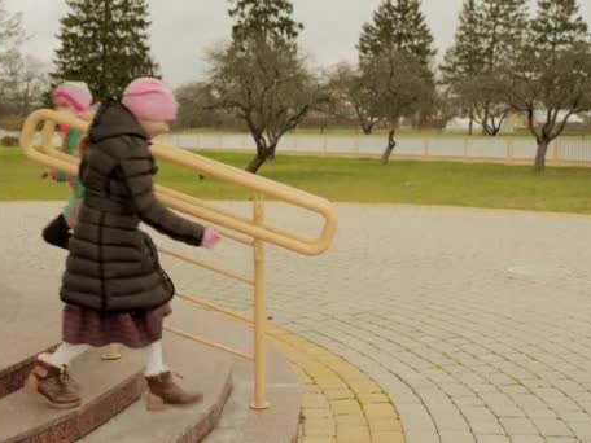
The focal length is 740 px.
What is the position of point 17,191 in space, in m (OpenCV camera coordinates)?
(-7.62, -0.84, 20.26)

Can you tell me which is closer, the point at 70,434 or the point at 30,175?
the point at 70,434

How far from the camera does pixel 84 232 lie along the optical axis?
3.04m

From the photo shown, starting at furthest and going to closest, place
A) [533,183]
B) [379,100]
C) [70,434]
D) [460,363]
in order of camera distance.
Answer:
[379,100] → [533,183] → [460,363] → [70,434]

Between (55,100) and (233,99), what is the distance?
81.0 feet

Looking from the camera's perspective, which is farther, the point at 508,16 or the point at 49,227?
the point at 508,16

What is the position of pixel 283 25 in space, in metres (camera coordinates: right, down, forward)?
(-0.81, -12.85, 48.31)

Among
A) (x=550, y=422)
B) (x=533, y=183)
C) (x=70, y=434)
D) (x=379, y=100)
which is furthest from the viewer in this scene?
(x=379, y=100)

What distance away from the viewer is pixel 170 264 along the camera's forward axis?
28.6 ft

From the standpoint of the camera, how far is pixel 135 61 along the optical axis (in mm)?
49988

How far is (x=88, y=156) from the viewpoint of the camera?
3.03m

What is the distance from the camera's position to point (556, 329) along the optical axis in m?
5.79

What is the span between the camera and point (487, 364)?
4877 millimetres

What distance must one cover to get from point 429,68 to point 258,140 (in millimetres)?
37607

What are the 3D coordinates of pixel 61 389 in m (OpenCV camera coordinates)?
(-1.03, 0.74, 3.24)

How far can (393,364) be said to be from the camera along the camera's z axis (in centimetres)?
490

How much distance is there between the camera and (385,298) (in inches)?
275

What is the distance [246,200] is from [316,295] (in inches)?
383

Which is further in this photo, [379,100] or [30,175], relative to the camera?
[379,100]

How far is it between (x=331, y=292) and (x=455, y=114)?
47.4 m

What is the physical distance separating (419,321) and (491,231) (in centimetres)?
602

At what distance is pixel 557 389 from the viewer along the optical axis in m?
4.40

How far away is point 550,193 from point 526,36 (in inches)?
985
